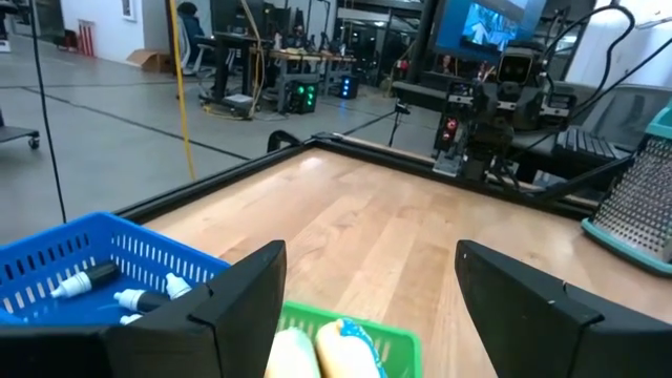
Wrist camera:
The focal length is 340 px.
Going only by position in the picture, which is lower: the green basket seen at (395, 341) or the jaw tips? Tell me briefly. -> In the picture, the green basket seen at (395, 341) appears lower than the jaw tips.
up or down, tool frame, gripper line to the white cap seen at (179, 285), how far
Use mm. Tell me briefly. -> Around 115 mm down, I think.
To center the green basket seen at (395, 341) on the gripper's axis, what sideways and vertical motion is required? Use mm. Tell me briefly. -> Go 29 mm right and 125 mm down.
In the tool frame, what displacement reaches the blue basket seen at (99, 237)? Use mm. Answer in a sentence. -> It's 230 mm left, 89 mm down and 178 mm forward in the gripper's frame.
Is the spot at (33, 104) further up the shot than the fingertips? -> Yes.
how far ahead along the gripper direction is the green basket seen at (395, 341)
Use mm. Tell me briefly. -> That'd be 93 mm.
